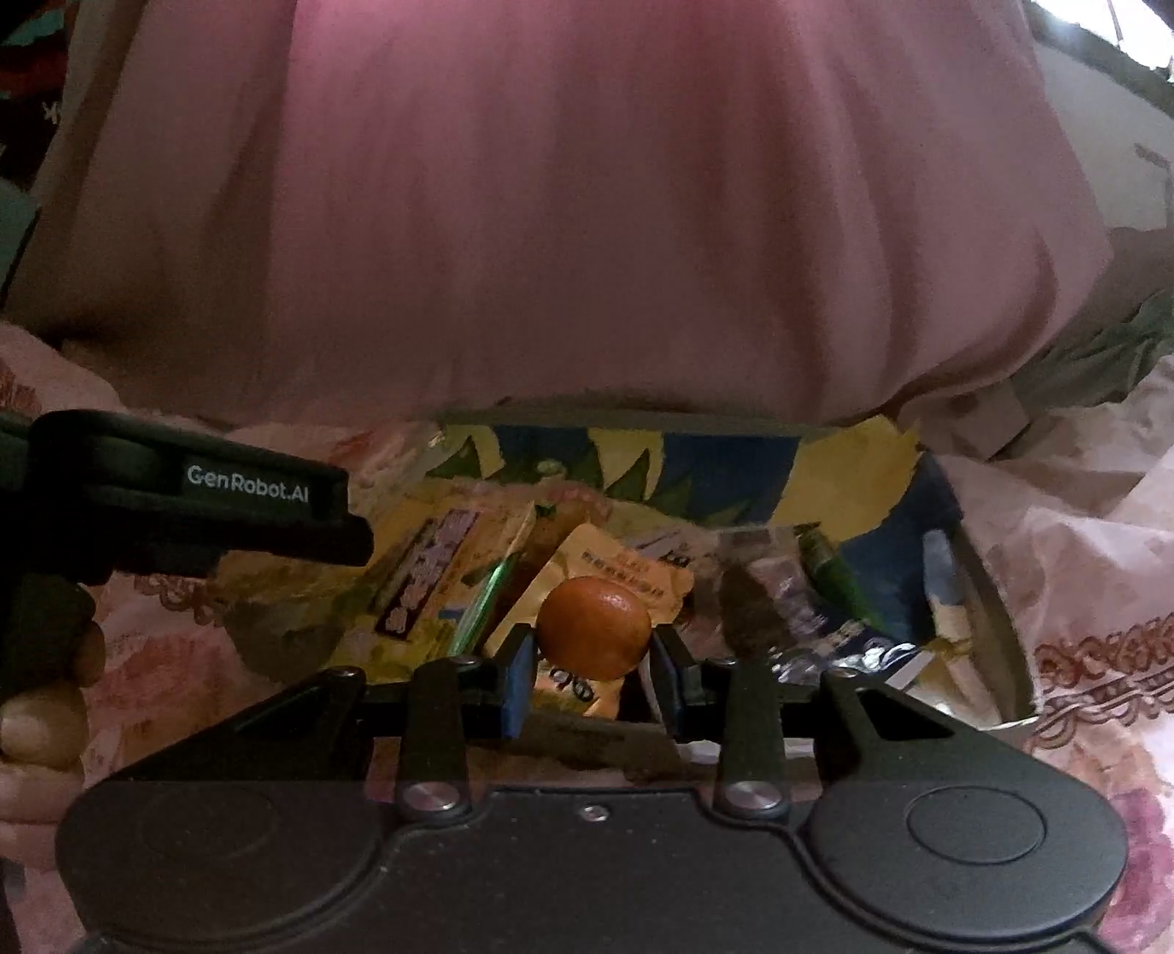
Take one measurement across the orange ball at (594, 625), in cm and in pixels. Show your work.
Real size ~ 2.6 cm
Opposite edges: (578, 675), (609, 581)
Apparent size = sqrt((609 - 578)**2 + (675 - 581)**2) = 99 px
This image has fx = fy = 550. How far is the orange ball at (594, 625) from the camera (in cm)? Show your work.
Distance from the camera = focal length * real size / apparent size = 550 * 2.6 / 99 = 14.4 cm
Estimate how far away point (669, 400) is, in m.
0.463
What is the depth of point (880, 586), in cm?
25.3
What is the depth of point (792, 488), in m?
0.346
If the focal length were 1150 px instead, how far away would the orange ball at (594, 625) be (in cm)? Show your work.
Distance from the camera = focal length * real size / apparent size = 1150 * 2.6 / 99 = 30.2 cm
